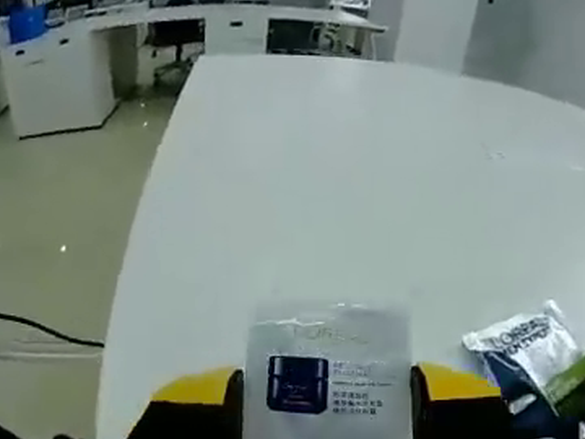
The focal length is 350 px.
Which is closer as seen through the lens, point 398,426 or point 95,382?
point 398,426

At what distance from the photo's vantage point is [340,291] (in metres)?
0.242

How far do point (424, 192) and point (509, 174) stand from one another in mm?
174

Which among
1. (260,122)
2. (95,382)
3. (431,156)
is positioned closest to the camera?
(431,156)

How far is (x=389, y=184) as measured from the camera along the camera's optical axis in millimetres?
361

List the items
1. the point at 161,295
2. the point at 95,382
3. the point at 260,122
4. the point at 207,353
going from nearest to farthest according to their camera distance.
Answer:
the point at 207,353, the point at 161,295, the point at 260,122, the point at 95,382

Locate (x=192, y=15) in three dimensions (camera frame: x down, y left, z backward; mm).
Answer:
(-1287, 664, -1848)

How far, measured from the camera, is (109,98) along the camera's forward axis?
219.7 centimetres

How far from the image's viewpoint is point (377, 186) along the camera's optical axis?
357 millimetres

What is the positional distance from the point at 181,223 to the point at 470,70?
3500mm

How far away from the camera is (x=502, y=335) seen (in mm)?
207

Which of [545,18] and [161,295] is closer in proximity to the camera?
[161,295]

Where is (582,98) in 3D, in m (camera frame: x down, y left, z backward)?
(-0.887, -2.098, -1.720)

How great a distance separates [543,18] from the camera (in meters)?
1.871

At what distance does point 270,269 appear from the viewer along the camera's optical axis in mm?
256

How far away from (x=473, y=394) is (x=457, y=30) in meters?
2.862

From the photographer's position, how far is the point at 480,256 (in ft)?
0.912

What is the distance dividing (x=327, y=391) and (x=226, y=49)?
7.092ft

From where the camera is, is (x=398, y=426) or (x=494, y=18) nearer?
(x=398, y=426)

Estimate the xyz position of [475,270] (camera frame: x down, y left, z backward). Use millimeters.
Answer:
(45, -156, -263)

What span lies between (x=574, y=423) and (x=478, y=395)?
17.4 centimetres

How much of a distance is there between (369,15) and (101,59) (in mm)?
2183

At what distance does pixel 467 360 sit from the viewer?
196 millimetres
